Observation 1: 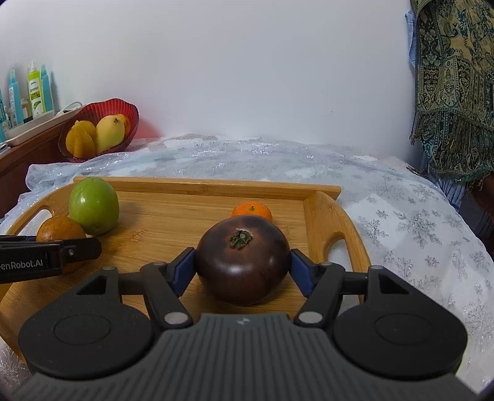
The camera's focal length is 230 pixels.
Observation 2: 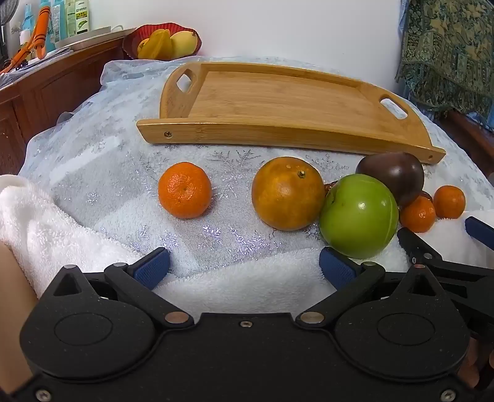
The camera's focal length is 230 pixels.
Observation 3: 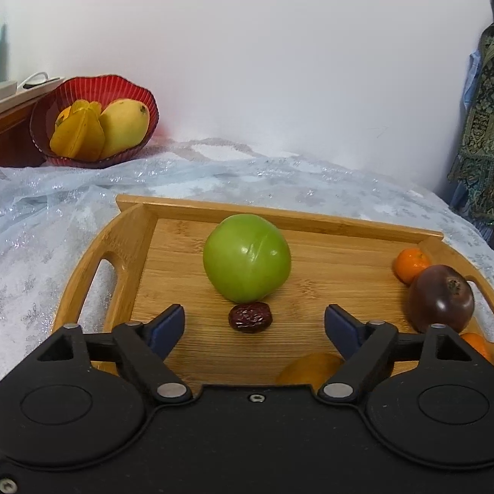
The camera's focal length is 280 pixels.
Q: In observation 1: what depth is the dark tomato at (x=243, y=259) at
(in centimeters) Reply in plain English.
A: Around 12.2 cm.
